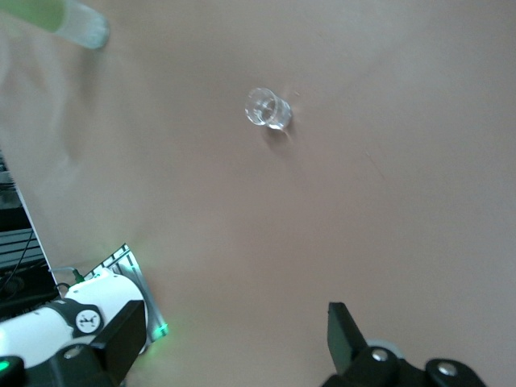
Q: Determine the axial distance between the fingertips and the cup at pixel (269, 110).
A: Approx. 0.320 m.
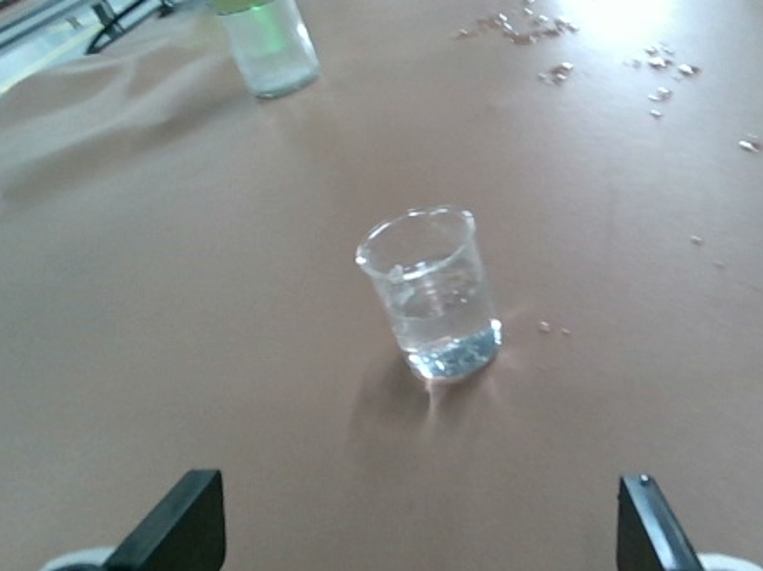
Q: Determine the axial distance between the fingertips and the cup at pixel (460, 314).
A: Approx. 0.110 m.
